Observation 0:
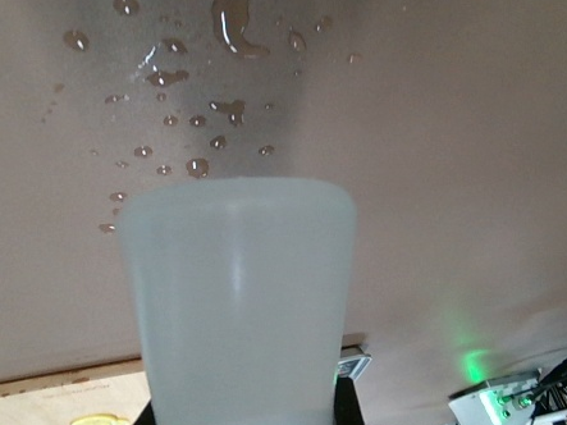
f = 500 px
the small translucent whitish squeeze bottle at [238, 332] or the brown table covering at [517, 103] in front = The small translucent whitish squeeze bottle
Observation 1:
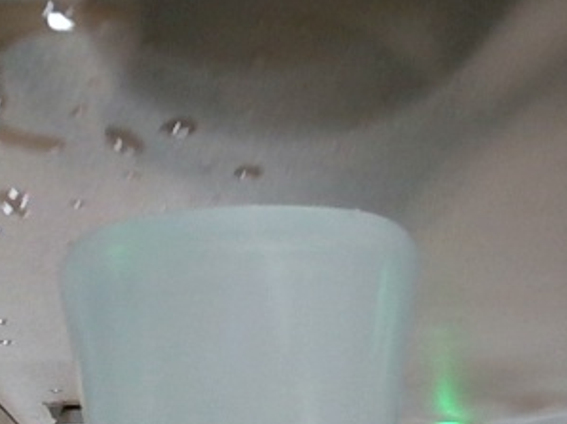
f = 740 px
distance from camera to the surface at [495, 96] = 15.8 centimetres
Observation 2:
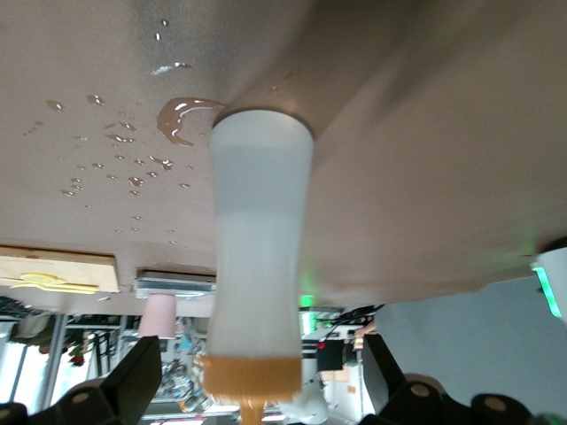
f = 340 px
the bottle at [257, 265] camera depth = 19.0 centimetres
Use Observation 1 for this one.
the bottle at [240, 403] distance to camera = 11.9 centimetres
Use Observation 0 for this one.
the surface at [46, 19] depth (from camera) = 20.1 centimetres
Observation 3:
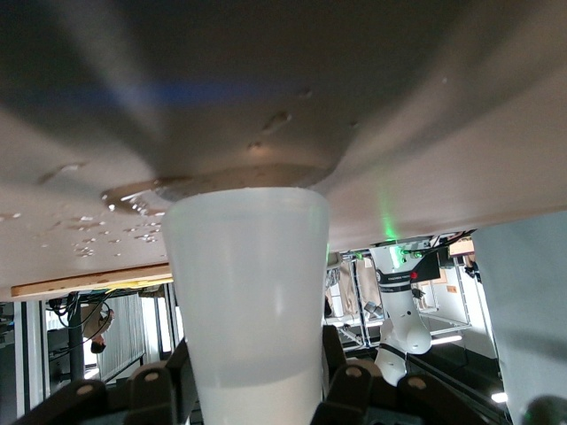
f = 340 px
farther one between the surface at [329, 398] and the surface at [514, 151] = The surface at [514, 151]
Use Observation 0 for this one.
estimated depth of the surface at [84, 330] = 45.3 centimetres
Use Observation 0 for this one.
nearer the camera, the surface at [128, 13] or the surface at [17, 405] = The surface at [128, 13]
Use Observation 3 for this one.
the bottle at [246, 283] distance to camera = 11.8 centimetres
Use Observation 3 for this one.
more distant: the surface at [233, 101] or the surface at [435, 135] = The surface at [435, 135]
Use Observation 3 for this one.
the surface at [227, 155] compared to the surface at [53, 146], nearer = The surface at [53, 146]
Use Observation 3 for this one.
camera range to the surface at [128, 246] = 27.2 centimetres
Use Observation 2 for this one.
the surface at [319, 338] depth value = 132.2 centimetres
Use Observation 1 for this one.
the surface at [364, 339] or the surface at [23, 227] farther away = The surface at [23, 227]
